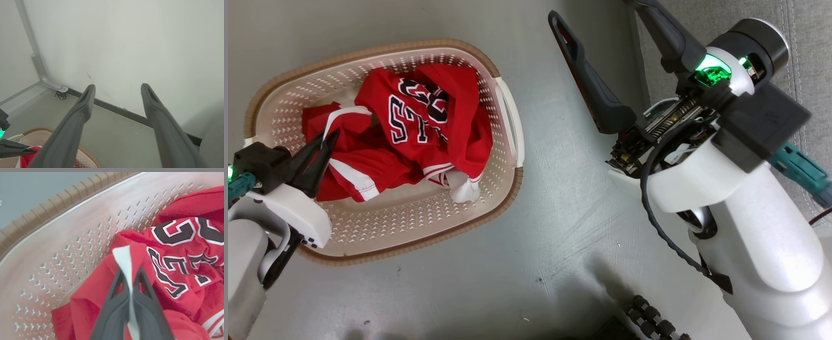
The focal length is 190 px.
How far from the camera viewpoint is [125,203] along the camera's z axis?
16.7cm

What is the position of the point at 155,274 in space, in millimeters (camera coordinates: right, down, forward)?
(42, 18, 178)

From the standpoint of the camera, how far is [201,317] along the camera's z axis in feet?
0.63

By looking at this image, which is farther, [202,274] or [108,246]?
[108,246]

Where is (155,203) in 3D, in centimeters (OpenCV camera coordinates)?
(4.9, -5.9, 20.1)

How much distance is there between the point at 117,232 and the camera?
206 mm

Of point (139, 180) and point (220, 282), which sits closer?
point (139, 180)

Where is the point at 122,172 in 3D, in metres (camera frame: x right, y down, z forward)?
(0.008, -0.062, 0.134)

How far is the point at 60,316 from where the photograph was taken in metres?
0.20

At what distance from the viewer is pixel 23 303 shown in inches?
5.97

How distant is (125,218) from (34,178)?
7.55 inches

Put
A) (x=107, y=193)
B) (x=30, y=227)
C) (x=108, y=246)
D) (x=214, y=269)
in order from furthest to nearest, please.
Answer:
(x=108, y=246) > (x=214, y=269) > (x=107, y=193) > (x=30, y=227)

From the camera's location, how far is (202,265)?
0.18 meters

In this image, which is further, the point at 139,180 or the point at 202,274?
the point at 202,274

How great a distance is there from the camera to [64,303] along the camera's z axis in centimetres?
22.5

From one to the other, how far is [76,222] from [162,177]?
0.297 ft

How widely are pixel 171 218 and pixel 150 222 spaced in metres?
0.03

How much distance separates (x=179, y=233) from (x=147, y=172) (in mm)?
71

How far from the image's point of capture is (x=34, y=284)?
0.16 meters

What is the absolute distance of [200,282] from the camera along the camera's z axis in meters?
0.18

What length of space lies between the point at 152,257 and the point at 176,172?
0.09 meters

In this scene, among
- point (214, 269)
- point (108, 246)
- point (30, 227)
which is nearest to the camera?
point (30, 227)
